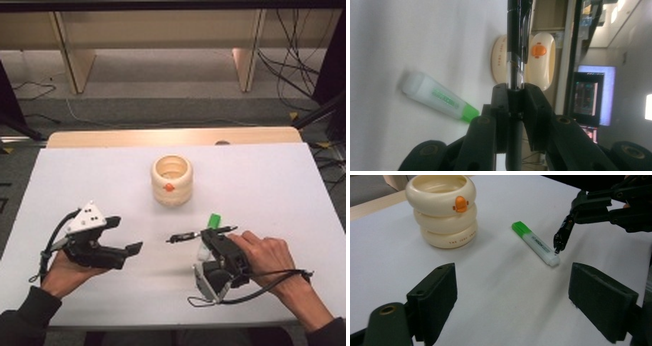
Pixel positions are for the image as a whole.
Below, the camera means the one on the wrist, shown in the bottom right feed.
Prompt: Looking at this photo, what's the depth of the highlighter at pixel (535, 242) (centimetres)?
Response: 28.0 cm

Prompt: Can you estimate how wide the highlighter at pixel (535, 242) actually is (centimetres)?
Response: 2.4 cm

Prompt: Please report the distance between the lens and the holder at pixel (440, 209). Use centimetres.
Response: 20.9 cm

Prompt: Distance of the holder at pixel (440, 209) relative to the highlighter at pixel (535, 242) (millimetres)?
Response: 166 mm

